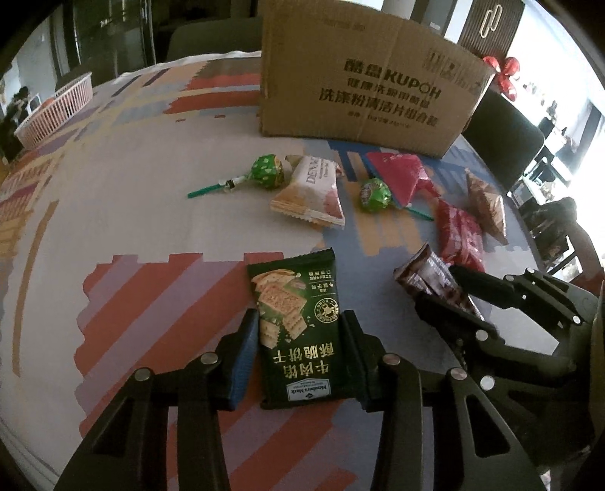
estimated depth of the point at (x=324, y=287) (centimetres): 12.7
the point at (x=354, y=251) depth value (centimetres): 15.9
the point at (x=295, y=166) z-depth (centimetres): 16.6
